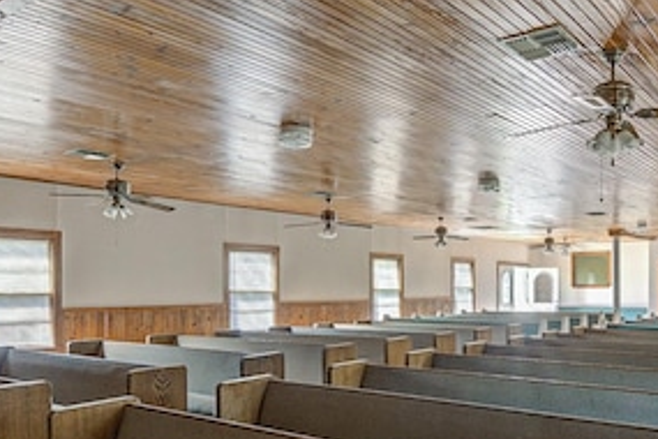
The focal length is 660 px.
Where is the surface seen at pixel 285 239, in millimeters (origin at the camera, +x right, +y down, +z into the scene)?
(-585, 332, 10188)

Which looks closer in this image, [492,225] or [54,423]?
[54,423]

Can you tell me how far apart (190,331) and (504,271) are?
858 centimetres

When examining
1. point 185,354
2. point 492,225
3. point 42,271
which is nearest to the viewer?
point 185,354

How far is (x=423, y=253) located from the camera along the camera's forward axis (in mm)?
12592

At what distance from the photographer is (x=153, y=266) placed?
342 inches

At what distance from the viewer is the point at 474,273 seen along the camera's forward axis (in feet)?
46.5

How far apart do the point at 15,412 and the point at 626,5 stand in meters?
3.53

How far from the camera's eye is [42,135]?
5.55 m

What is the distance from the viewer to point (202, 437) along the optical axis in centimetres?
252

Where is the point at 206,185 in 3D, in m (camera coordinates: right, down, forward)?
(-1.30, -0.33, 7.89)

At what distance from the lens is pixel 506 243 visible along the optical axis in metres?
15.1

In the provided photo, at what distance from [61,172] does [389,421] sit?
5425mm

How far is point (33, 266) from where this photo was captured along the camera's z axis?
7.75 meters

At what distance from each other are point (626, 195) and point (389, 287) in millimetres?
5161

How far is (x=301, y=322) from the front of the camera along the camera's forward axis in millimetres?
10269

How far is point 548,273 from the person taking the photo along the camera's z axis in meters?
16.5

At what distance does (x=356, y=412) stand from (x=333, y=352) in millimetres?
2053

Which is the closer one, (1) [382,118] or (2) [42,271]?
(1) [382,118]

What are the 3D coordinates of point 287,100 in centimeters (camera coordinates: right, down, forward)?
(-22, -72, 437)

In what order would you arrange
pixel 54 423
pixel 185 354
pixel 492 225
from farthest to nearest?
1. pixel 492 225
2. pixel 185 354
3. pixel 54 423

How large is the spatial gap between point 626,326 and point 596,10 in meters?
5.34
